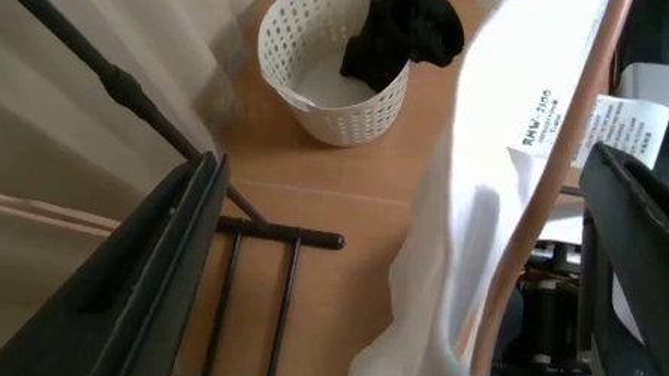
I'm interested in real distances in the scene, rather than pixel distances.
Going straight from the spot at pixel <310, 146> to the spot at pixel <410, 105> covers 13.0in.
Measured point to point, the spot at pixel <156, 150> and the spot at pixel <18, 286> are 16.6in apart.
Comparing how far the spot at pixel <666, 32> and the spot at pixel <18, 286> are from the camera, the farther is the spot at pixel <18, 286>.
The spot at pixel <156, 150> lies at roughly 43.6in from the camera.
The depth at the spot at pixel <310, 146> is 58.5in.
